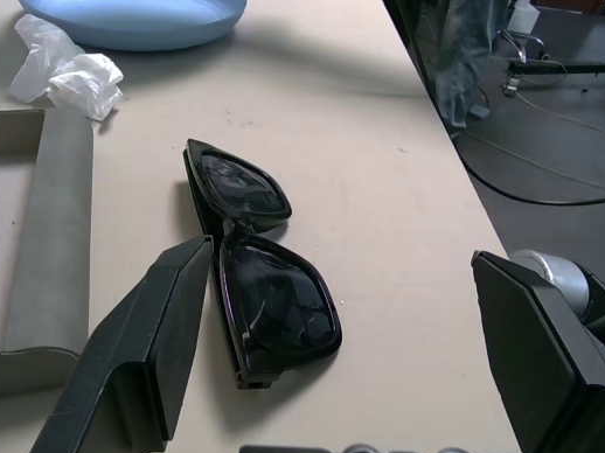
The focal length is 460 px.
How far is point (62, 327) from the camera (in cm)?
15.7
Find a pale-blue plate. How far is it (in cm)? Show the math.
Location: (111, 5)
Edge pixels: (22, 6), (244, 6)
Size in the image = 244 − 22 = 222 px
Physical size ≈ 18.7 cm
Depth = focal length × physical size ÷ size in the image = 460 × 18.7 ÷ 222 = 38.7 cm
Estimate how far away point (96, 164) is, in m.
0.27
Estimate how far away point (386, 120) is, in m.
0.35
